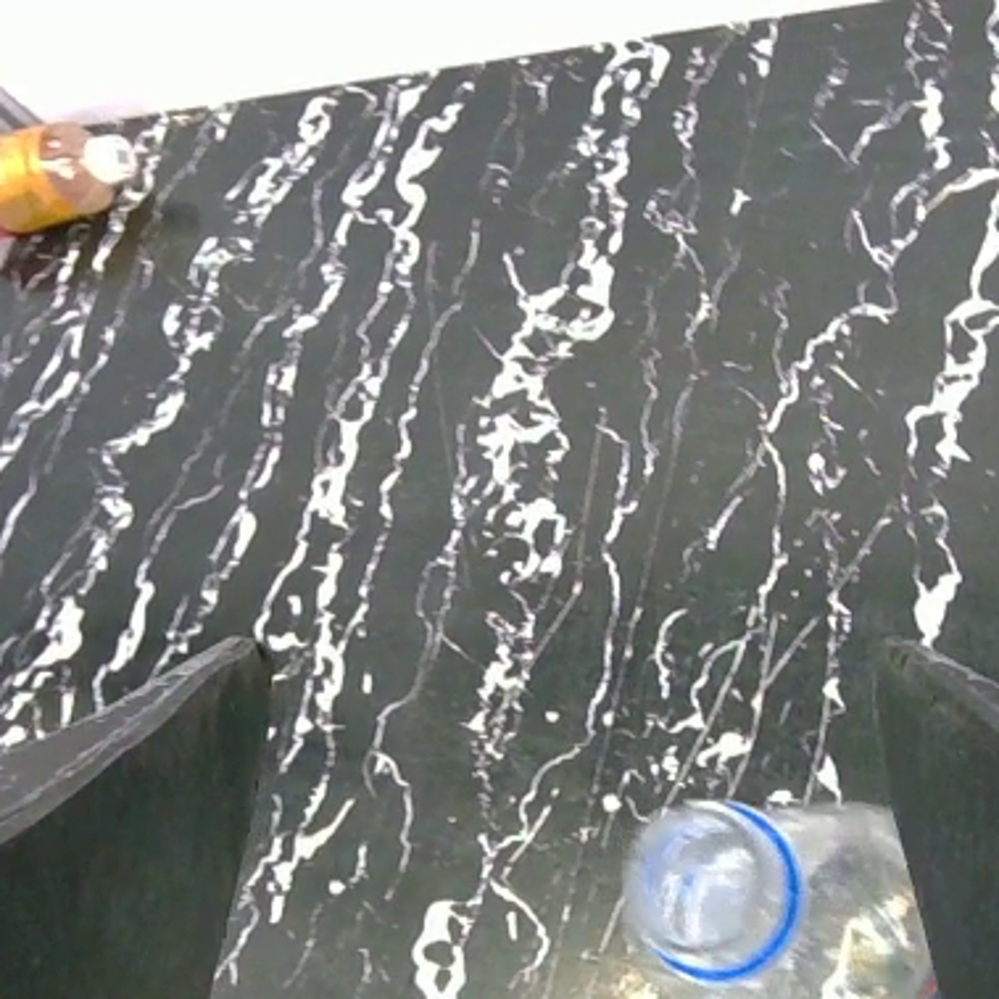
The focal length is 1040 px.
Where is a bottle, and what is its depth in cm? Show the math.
Location: (35, 177)
Opposite edges: (13, 134), (35, 229)
Size in the image = sqrt((35 - 13)^2 + (229 - 134)^2) = 98 px
Actual size ≈ 6.6 cm
Distance from the camera = focal length * actual size / size in the image = 1040 * 6.6 / 98 = 70.0 cm
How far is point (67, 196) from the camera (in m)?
0.735
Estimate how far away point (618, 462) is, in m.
0.502
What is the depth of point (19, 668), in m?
0.605
